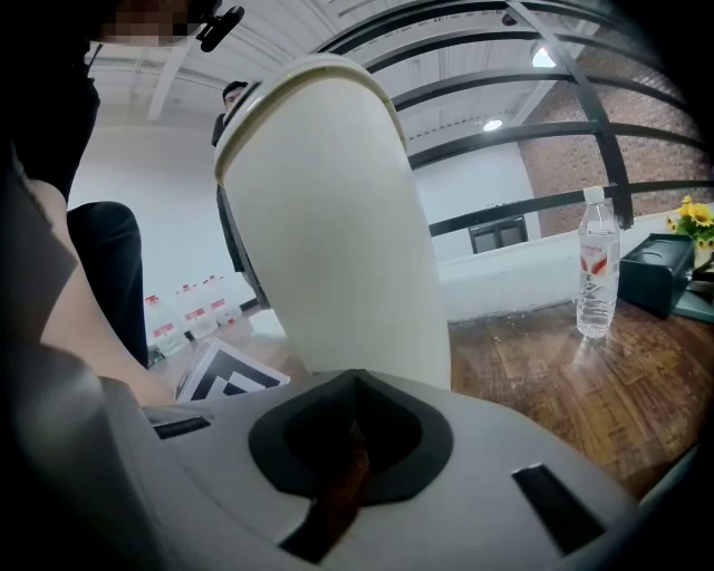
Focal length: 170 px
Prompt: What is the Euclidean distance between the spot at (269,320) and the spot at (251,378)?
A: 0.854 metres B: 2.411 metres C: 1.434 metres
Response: A

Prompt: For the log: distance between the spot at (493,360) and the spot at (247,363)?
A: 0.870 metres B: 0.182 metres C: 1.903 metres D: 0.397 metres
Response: D

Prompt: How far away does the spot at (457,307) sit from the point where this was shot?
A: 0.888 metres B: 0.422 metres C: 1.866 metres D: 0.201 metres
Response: B

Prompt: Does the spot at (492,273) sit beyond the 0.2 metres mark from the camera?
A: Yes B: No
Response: A

